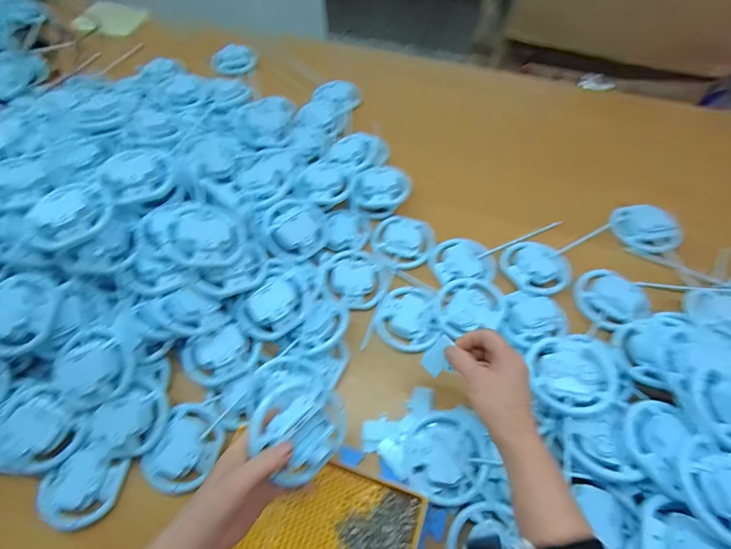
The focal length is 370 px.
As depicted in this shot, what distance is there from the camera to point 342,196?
0.658 metres

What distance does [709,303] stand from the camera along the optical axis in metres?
0.532

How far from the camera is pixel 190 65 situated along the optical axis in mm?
1174

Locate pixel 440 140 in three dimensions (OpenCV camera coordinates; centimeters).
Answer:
(16.9, -30.1, 83.8)

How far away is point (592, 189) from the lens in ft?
2.626

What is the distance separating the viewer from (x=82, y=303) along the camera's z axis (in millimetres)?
530

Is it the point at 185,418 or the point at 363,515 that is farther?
the point at 185,418

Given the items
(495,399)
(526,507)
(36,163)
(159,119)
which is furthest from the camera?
(159,119)

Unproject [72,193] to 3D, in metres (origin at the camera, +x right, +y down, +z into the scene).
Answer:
(-0.394, -0.109, 0.501)

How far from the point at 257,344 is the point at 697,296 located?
0.640 meters

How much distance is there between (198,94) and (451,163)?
1.821ft

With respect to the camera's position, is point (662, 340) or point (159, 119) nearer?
point (662, 340)

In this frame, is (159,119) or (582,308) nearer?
(582,308)

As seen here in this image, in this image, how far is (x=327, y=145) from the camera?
0.775 m

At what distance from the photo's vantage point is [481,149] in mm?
840

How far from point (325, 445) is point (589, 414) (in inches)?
12.77

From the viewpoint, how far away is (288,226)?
59.7 centimetres

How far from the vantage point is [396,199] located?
0.654m

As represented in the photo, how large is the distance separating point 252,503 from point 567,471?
35.2 centimetres

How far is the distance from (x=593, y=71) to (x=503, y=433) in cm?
138.5

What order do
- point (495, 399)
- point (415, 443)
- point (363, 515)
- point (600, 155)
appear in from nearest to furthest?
point (495, 399) → point (363, 515) → point (415, 443) → point (600, 155)

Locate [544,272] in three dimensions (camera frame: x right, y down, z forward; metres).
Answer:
(0.285, -0.004, 0.591)

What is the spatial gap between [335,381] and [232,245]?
0.800 feet
